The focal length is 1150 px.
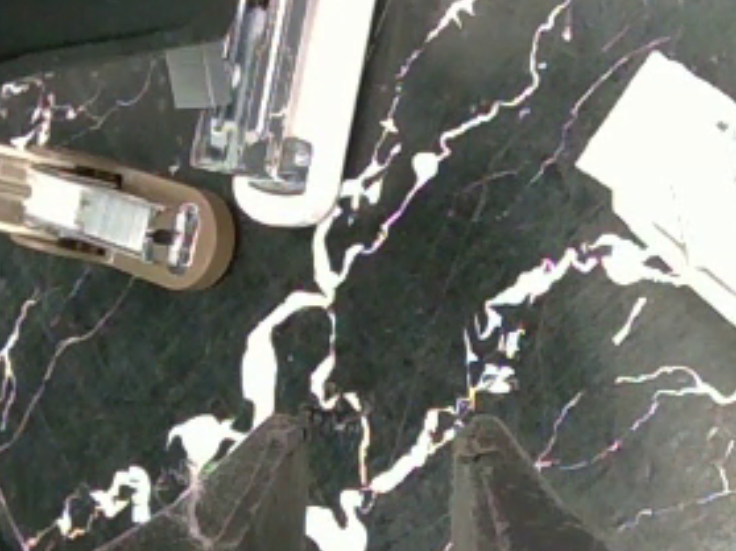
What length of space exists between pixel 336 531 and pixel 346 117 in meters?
0.101

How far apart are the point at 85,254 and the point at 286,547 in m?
0.203

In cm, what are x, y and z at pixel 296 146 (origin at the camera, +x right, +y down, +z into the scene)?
(-1.7, -3.1, 28.0)

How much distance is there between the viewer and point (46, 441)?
0.344 metres

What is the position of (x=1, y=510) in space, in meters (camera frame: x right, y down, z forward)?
(-0.112, 0.073, 0.356)

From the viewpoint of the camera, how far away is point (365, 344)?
27.7 cm

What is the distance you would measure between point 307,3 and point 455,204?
0.060m

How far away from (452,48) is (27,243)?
13.6 cm

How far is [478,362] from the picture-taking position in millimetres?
258

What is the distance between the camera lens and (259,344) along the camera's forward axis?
0.297 metres

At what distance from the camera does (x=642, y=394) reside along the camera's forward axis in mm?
234

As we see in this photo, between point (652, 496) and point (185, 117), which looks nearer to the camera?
point (652, 496)

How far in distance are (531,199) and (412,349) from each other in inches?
1.79

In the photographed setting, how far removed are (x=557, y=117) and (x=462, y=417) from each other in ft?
0.231

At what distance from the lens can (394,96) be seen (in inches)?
10.93

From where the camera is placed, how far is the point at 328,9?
0.278 metres

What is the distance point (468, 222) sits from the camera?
0.262m

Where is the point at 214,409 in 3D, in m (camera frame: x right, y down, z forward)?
(-0.040, 0.036, 0.305)

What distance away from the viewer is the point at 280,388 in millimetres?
292
